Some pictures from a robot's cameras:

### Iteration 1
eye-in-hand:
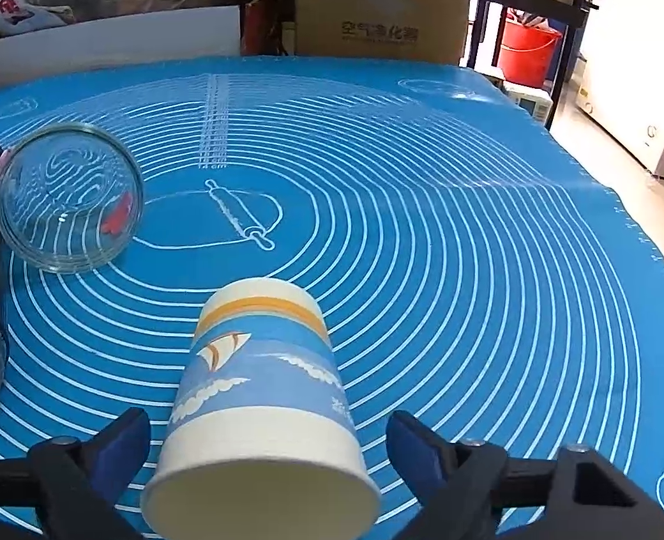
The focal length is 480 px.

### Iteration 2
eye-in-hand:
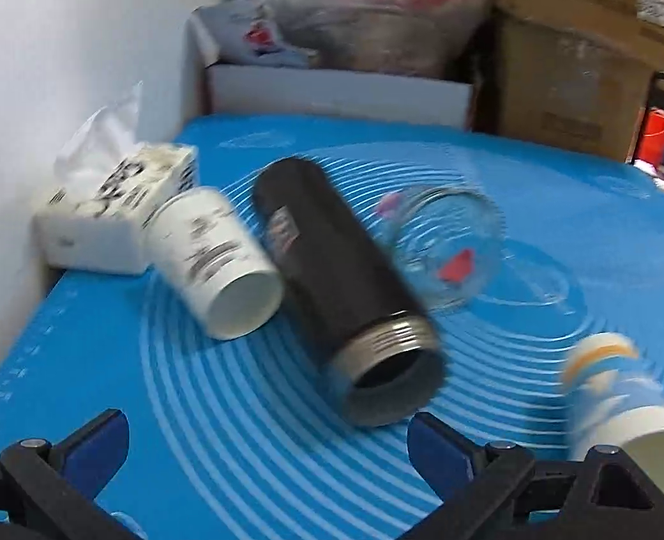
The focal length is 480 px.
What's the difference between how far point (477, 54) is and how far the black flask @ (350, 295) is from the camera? By about 0.487 m.
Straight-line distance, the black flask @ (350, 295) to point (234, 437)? Somewhere around 0.091 m.
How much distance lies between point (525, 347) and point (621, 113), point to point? Somewhere around 0.553 m.
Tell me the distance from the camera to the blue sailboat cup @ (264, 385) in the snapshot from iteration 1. It's about 0.113 m away.
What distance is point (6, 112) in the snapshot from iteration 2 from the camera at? Its depth is about 0.252 m.
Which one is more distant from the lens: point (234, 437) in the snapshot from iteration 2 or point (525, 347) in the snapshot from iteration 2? point (525, 347) in the snapshot from iteration 2
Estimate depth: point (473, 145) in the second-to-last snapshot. It's roughly 0.394 m from the lens.
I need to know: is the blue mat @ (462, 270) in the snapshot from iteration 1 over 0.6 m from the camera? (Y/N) N
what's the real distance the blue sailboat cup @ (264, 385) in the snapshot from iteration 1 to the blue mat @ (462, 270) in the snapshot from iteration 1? Around 0.180 m.
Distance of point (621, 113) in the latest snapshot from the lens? Estimated at 0.620 m.
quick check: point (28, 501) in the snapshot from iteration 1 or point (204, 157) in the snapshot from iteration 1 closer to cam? Looks like point (28, 501) in the snapshot from iteration 1.
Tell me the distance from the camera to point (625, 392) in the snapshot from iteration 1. That's 0.209 m.
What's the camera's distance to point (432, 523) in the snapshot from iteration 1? Close to 0.067 m.
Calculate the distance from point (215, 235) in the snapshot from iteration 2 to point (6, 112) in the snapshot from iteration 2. My estimate is 0.172 m.
